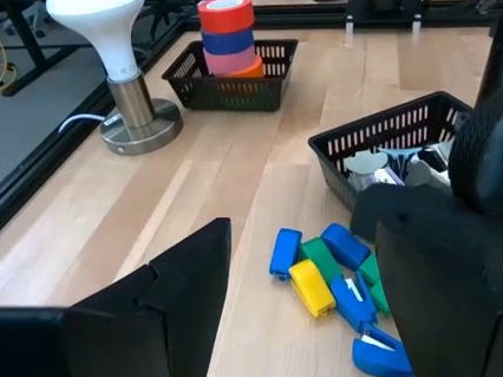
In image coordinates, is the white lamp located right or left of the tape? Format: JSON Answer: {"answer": "left"}
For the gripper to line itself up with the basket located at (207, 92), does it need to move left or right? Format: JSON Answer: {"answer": "left"}
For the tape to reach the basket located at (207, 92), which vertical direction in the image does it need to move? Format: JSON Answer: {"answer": "down"}
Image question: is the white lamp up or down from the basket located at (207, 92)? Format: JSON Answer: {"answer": "up"}
